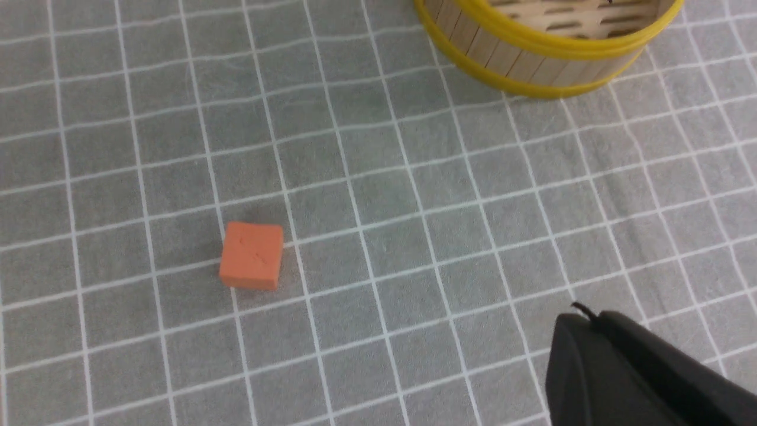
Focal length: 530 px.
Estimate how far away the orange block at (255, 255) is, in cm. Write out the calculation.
Actual size ≈ 3.7 cm
Edge pixels: (222, 252), (281, 259)
Size in pixels = √((281 − 222)² + (259 − 252)²) = 59 px
Distance = focal length × actual size / size in pixels = 530 × 3.7 / 59 = 33.2 cm
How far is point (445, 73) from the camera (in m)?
0.451
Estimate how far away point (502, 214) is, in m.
0.421
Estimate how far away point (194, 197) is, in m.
0.386
